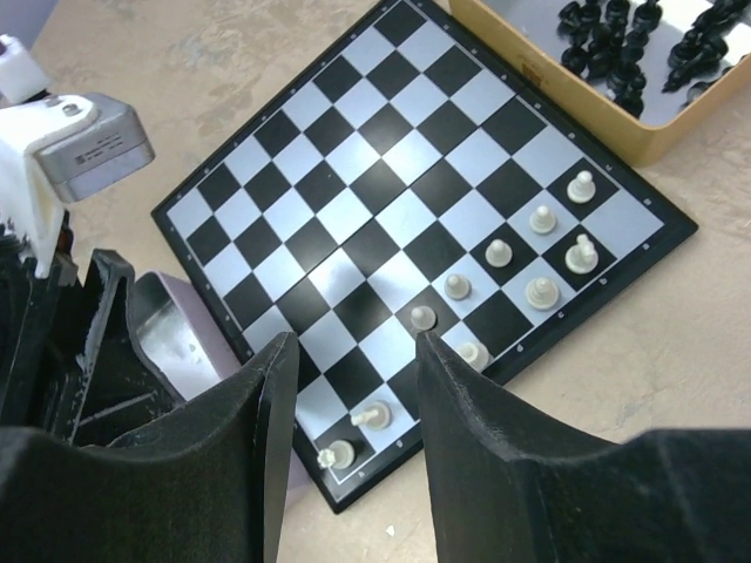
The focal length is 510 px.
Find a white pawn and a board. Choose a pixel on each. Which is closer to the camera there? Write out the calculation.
White pawn: pixel (581, 188), depth ≈ 30.5 cm
Board: pixel (394, 164), depth ≈ 36.1 cm
Compare the depths: 30.5 < 36.1
Answer: white pawn
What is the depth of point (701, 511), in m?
0.031
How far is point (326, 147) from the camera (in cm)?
38.3
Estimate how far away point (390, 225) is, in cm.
35.2
